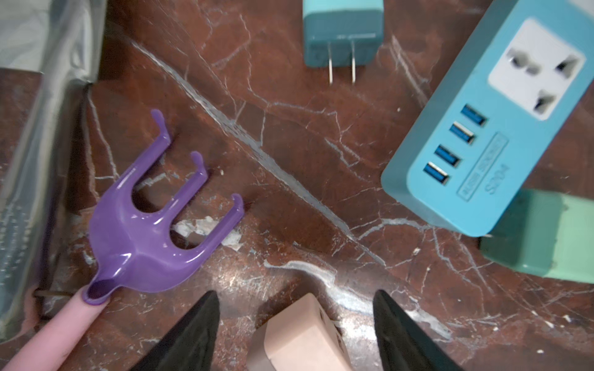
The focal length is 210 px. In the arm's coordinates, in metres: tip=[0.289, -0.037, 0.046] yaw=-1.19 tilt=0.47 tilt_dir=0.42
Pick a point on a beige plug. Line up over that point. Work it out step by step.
Beige plug: pixel (299, 334)
Spot straight below the gripper: (295, 269)
Gap right in the image ≈ 0.001 m
Gap up in the image ≈ -0.023 m
Image right, in the arm's axes = (cos(yaw), sin(yaw)) = (cos(-1.19), sin(-1.19)) = (0.372, -0.928)
Image up, in the arm's axes = (-sin(yaw), cos(yaw)) = (0.928, 0.372)
Move = gap right × image right + gap up × image up = 0.001 × (0.372, -0.928) + (-0.023) × (0.928, 0.372) = (-0.021, -0.009) m
Goal = tip + move = (0.289, -0.037) + (-0.021, -0.009) = (0.268, -0.046) m
Length of the move = √((-0.021)² + (-0.009)²) = 0.023 m
Lined up before the move (within 0.02 m)? 0.023 ≥ 0.02, so no
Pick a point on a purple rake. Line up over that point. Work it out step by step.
Purple rake: pixel (144, 231)
Spot straight below the gripper: (295, 269)
Gap right in the image ≈ -0.092 m
Gap up in the image ≈ 0.025 m
Image right, in the arm's axes = (cos(yaw), sin(yaw)) = (cos(-1.19), sin(-1.19)) = (0.372, -0.928)
Image up, in the arm's axes = (-sin(yaw), cos(yaw)) = (0.928, 0.372)
Move = gap right × image right + gap up × image up = -0.092 × (0.372, -0.928) + 0.025 × (0.928, 0.372) = (-0.011, 0.095) m
Goal = tip + move = (0.289, -0.037) + (-0.011, 0.095) = (0.278, 0.058) m
Length of the move = √((-0.011)² + 0.095²) = 0.096 m
Lined up before the move (within 0.02 m)? 0.096 ≥ 0.02, so no
